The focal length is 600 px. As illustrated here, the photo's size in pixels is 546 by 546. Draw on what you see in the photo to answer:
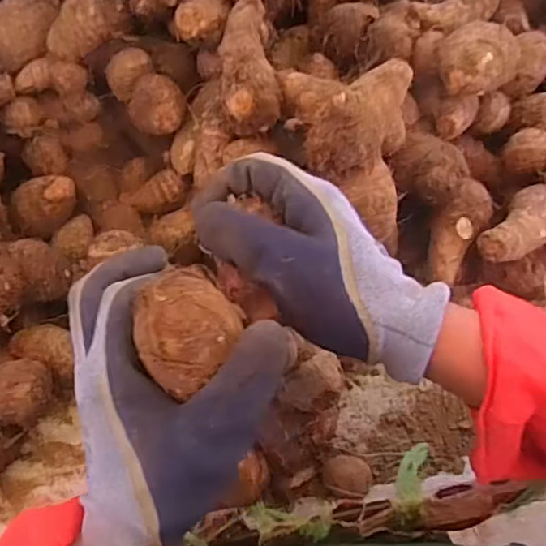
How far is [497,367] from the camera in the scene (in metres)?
0.289

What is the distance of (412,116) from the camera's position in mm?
491

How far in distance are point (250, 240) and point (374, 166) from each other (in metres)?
0.163

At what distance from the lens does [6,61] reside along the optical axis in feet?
1.560

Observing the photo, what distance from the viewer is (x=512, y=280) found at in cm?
48.1

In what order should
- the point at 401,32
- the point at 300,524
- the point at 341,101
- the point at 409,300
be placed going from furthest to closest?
the point at 401,32, the point at 341,101, the point at 300,524, the point at 409,300

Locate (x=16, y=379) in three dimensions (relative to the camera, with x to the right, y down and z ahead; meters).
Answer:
(-0.178, 0.072, 0.401)

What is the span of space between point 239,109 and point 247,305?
0.592 feet

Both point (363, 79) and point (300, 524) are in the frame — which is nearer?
point (300, 524)

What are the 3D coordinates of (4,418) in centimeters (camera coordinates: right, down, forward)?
(-18.3, 9.8, 39.4)

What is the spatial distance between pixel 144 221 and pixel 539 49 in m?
0.363

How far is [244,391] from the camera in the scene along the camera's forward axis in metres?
0.247

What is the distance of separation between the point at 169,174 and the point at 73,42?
133mm

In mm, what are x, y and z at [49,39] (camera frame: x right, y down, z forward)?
(-186, -195, 475)

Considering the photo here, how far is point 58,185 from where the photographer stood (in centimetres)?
48.9

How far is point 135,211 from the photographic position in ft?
1.691

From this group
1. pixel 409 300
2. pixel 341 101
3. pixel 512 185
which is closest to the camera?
pixel 409 300

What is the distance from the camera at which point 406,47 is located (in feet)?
1.560

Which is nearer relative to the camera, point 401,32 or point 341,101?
point 341,101

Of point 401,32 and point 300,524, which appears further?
point 401,32

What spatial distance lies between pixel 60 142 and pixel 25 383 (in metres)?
0.213

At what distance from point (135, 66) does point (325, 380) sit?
0.967 ft

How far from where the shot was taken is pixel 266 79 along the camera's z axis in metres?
0.433
